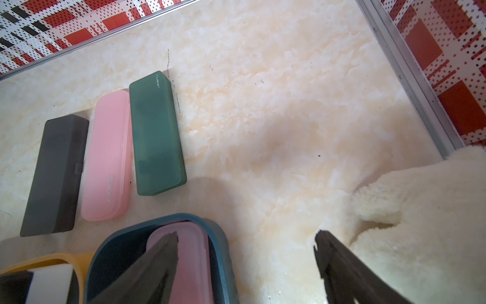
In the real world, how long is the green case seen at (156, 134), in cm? Probably 20.6 centimetres.
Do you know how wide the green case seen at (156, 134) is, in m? About 0.082 metres across.
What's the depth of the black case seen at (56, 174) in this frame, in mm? The camera is 304 millimetres from the black case seen at (56, 174).
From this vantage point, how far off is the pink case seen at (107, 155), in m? Its depth is about 0.305 metres.
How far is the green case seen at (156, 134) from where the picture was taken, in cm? Estimated at 28.6 centimetres.
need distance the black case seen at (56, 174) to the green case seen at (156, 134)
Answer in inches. That's roughly 7.9 inches.
